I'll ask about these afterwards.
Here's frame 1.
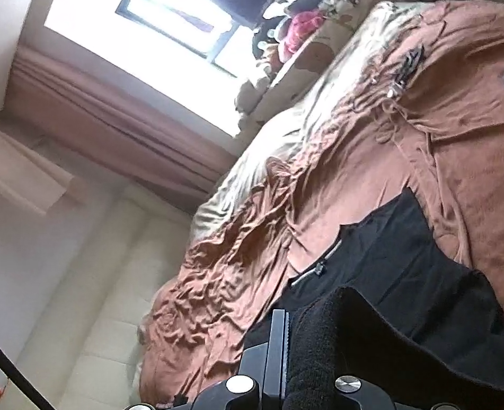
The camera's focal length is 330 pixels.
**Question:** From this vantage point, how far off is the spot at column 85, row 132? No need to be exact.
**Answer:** About 2.0 metres.

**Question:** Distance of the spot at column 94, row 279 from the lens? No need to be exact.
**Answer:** About 1.7 metres.

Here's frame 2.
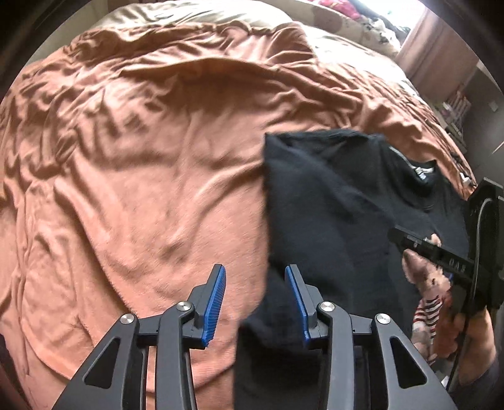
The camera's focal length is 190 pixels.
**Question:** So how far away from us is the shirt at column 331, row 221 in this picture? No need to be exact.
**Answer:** About 0.2 metres.

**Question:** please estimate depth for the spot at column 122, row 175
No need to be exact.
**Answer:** About 0.2 metres.

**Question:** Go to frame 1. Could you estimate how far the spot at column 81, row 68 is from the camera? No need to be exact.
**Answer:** About 1.9 metres.

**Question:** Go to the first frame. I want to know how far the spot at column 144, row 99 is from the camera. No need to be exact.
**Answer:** About 2.0 metres.

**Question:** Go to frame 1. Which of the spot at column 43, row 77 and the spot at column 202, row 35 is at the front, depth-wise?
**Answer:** The spot at column 43, row 77.

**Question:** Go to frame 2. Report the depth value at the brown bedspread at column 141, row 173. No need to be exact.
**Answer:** About 0.2 metres.

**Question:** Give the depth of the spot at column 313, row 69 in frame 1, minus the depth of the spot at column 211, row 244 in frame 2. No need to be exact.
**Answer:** 1.5 metres.

